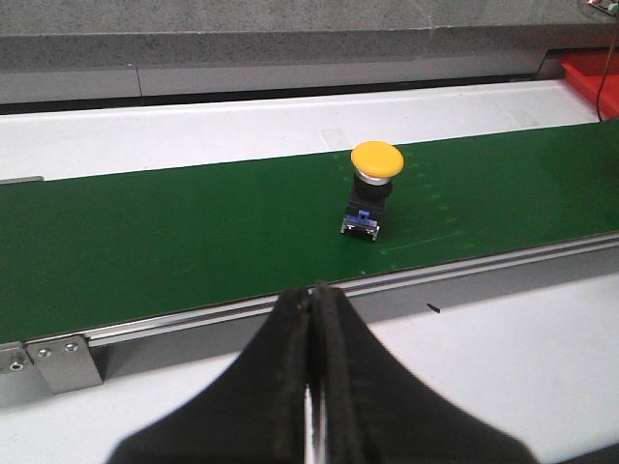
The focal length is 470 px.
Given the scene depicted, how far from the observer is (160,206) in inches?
15.20

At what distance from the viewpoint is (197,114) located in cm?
59.2

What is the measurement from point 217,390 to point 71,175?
48.6cm

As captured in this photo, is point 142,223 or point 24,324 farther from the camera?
point 142,223

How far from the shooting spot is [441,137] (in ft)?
2.02

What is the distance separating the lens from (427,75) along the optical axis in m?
0.69

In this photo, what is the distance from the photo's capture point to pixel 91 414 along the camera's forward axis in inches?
13.18

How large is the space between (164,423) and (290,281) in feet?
0.93

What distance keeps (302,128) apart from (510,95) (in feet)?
1.10

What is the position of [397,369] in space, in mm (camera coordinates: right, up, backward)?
(15, -27, -80)

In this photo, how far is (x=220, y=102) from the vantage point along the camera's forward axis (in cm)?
61.4

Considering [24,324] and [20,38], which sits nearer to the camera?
[24,324]

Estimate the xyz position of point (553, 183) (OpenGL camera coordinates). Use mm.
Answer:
(229, 26, -450)

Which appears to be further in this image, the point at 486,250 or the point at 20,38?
the point at 20,38

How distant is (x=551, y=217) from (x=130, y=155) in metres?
0.43

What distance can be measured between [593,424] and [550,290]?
0.409ft

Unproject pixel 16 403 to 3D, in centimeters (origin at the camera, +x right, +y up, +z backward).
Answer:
(-20.5, -13.5, -33.4)

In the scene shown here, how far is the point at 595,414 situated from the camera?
1.218 ft

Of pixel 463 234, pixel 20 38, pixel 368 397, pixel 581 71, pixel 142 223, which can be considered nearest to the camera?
pixel 368 397

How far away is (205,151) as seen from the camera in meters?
0.55

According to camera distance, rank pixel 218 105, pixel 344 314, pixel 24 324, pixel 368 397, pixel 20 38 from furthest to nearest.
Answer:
1. pixel 218 105
2. pixel 20 38
3. pixel 24 324
4. pixel 344 314
5. pixel 368 397

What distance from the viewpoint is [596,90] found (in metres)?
0.69

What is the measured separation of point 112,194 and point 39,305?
10.9 cm
